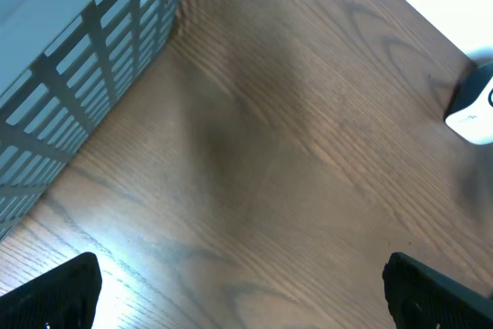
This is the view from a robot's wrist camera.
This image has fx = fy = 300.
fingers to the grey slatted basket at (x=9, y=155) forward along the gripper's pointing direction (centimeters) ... 9.6
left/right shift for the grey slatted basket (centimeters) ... left: 14.3
